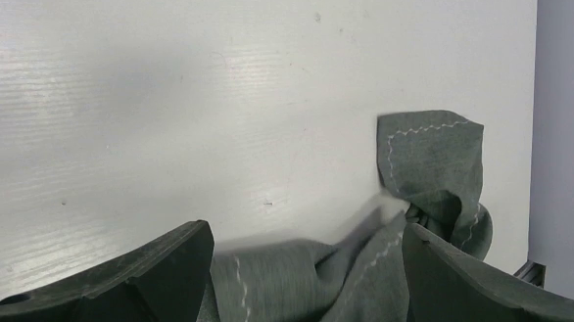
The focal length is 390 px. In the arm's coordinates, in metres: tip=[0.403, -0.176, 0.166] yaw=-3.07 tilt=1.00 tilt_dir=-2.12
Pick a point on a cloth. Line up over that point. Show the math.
Cloth: at (297, 313)
Spot straight below the gripper: (162, 184)
Gap right in the image ≈ 0.116 m
Gap up in the image ≈ -0.130 m
Image right, in the arm's axes = (cos(yaw), sin(yaw)) = (cos(-3.07), sin(-3.07)) = (-0.997, -0.072)
Image up, in the arm's axes = (-sin(yaw), cos(yaw)) = (0.072, -0.997)
Move = gap right · image right + gap up · image up = 0.116 · (-0.997, -0.072) + (-0.130) · (0.072, -0.997) = (-0.125, 0.121) m
New position = tip + move = (0.403, -0.176) + (-0.125, 0.121) = (0.278, -0.055) m
Length of the move = √((-0.125)² + 0.121²) = 0.174 m
Already lined up (within 0.02 m)? 0.174 ≥ 0.02, so no
